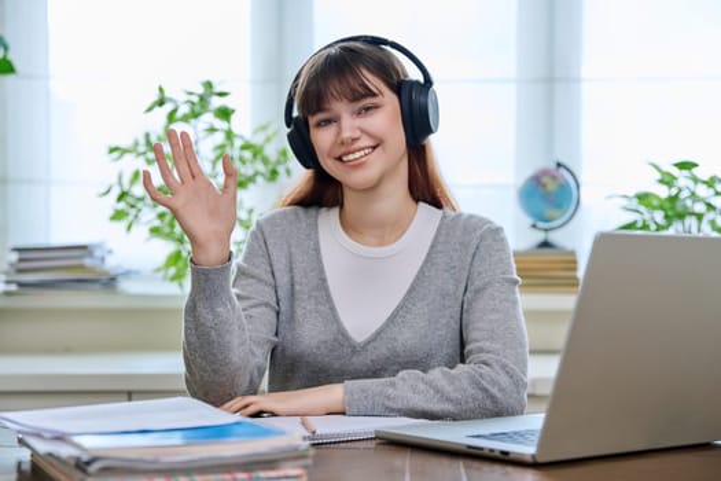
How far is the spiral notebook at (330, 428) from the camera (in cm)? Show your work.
Edge pixels: (266, 425), (427, 420)
True size ≈ 20.4 cm
Size in pixels = √((427 - 266)² + (425 - 420)²) = 161 px
Focal length ≈ 1670 px
Depth = focal length × true size / size in pixels = 1670 × 20.4 / 161 = 211.6 cm
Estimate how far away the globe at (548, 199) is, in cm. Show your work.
Edge pixels: (556, 161), (556, 248)
True size ≈ 17.6 cm
Size in pixels = 248 - 161 = 87 px
Depth = focal length × true size / size in pixels = 1670 × 17.6 / 87 = 337.8 cm
